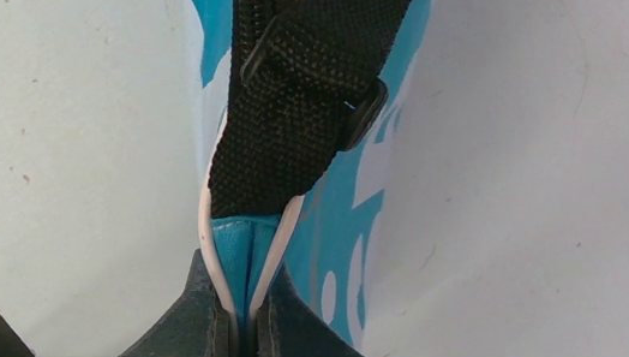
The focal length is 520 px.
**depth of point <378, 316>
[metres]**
0.346 metres

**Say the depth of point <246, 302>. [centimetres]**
10.1 centimetres

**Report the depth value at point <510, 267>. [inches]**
14.9 inches

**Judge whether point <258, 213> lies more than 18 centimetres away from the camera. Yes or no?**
no

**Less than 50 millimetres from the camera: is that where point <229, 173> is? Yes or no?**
no

